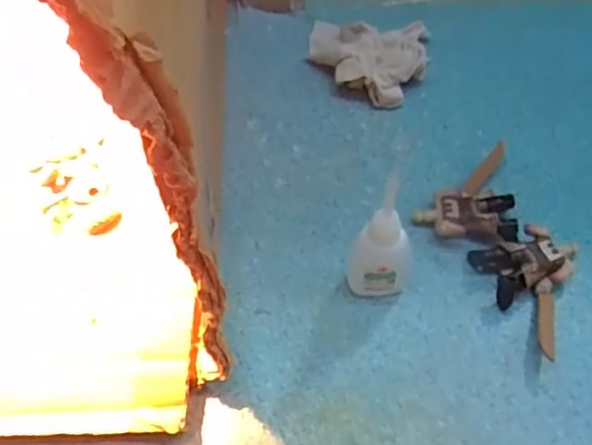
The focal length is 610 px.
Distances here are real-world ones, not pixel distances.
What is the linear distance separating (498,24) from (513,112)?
97 mm

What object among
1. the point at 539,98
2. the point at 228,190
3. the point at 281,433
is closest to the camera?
the point at 281,433

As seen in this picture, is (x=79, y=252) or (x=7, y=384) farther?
(x=79, y=252)

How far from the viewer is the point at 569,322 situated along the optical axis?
33.6 cm

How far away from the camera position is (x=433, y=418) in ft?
1.014

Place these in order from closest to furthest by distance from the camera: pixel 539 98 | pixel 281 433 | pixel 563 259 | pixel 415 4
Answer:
pixel 281 433 → pixel 563 259 → pixel 539 98 → pixel 415 4

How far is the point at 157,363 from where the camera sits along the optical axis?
0.317 m

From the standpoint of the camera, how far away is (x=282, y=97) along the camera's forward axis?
0.437 metres

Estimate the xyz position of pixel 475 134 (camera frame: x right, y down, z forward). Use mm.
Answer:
(122, -60, 414)

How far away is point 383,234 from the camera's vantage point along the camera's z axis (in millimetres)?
305

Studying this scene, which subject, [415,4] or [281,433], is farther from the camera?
[415,4]

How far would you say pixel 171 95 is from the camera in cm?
15.5

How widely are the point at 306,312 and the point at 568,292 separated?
0.489 feet

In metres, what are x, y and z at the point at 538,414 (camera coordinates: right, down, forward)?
(0.123, 0.097, 0.308)

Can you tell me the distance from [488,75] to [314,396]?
0.899 feet

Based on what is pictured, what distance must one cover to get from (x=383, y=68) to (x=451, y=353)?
20.0 centimetres

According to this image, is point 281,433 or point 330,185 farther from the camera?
point 330,185

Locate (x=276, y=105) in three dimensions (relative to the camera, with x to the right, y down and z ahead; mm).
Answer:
(-14, -83, 433)

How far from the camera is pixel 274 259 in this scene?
363 millimetres

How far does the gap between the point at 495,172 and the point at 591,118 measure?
92mm

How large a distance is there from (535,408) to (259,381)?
142 millimetres

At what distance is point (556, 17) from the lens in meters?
0.478

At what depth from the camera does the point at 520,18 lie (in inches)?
18.93
